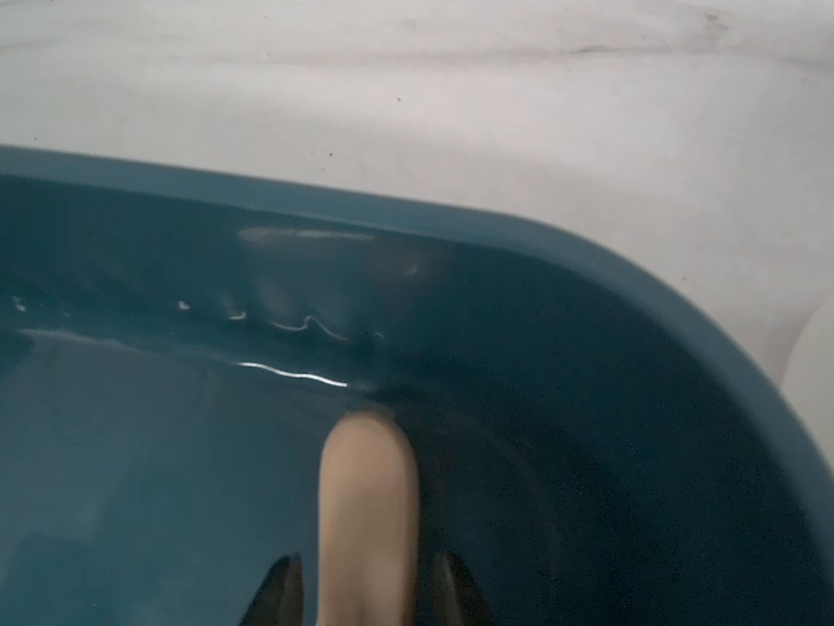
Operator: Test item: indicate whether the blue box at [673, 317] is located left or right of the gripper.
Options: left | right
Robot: right
